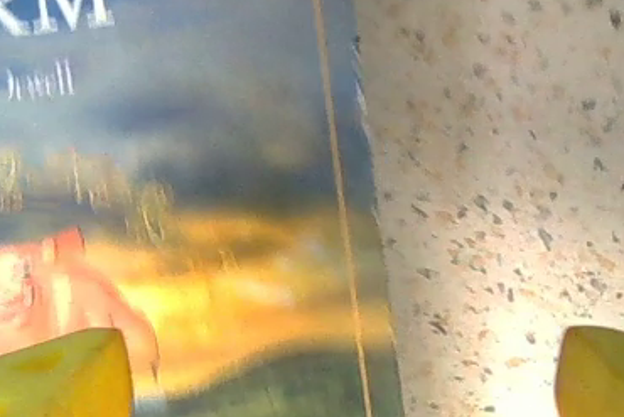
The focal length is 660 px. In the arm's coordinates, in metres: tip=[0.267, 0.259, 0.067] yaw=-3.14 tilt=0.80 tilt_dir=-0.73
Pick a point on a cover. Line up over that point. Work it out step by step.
Cover: at (44, 43)
Spot straight below the gripper: (501, 291)
Offset right in the picture ≈ -0.064 m
Offset up in the picture ≈ 0.050 m
Picture right, in the arm's axes = (cos(yaw), sin(yaw)) = (cos(-3.14), sin(-3.14)) = (-1.000, -0.002)
Picture up, in the arm's axes = (-sin(yaw), cos(yaw)) = (0.002, -1.000)
Move = offset right * picture right + offset up * picture up = -0.064 * (-1.000, -0.002) + 0.050 * (0.002, -1.000) = (0.064, -0.050) m
Target = tip + move = (0.267, 0.259) + (0.064, -0.050) = (0.331, 0.209) m
Length of the move = sqrt(0.064^2 + (-0.050)^2) = 0.081 m
Already lined up (within 0.02 m)? 0.081 >= 0.02, so no
